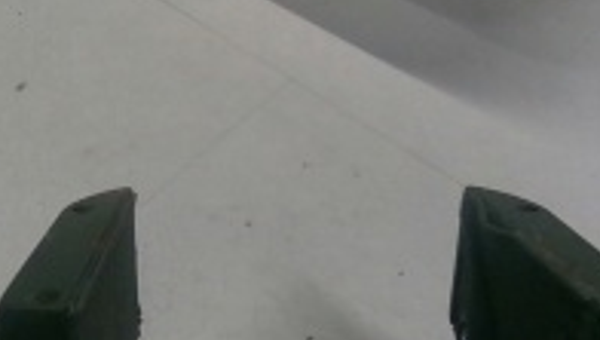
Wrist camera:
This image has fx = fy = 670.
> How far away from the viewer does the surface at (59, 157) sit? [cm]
15.4 cm
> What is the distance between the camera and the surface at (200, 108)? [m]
0.164 m
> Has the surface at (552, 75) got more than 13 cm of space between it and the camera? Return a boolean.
True
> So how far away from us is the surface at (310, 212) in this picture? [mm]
147 mm
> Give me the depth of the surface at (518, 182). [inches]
6.1 in
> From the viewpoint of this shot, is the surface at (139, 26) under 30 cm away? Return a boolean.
True
